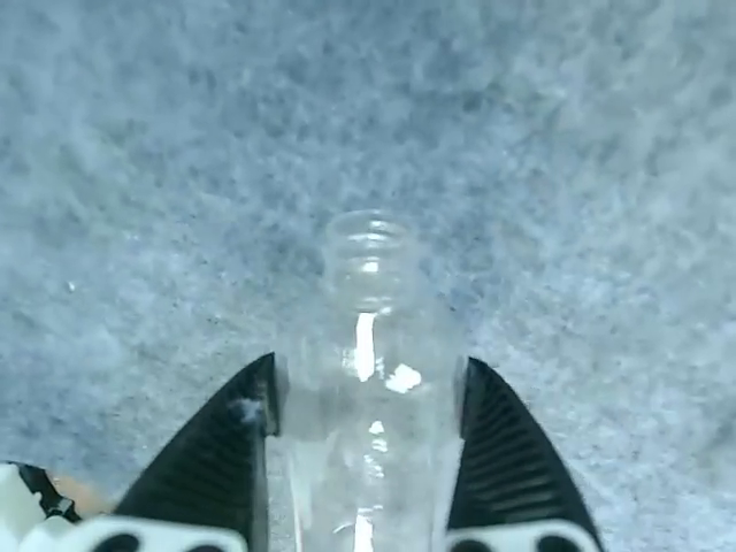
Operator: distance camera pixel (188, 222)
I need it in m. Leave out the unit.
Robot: 0.122
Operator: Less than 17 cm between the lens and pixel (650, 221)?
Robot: yep
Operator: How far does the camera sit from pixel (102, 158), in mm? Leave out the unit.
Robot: 117
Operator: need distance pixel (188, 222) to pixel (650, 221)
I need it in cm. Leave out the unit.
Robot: 10.2
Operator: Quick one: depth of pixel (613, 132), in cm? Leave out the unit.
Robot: 10.0
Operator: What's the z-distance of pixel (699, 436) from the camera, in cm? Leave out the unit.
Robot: 13.2
